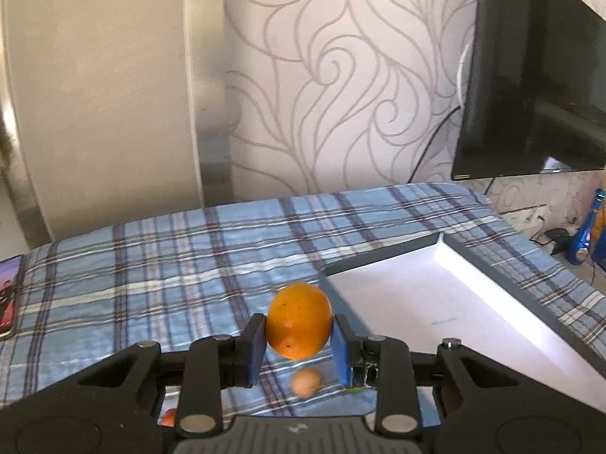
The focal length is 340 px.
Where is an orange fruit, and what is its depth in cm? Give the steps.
Position in the image: (299, 313)
Edge pixels: (295, 360), (303, 282)
Size in pixels = sqrt((303 - 295)**2 + (360 - 282)**2) = 78 px
True size ~ 3.4 cm
Depth = focal length * true size / size in pixels = 340 * 3.4 / 78 = 14.8 cm
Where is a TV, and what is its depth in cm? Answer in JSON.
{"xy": [547, 64], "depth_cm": 56.7}
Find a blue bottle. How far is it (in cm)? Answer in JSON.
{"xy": [577, 250], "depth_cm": 97.2}
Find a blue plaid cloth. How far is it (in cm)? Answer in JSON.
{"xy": [172, 280], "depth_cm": 36.8}
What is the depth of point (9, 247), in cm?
44.2
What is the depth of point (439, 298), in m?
0.347
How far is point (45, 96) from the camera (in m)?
0.364
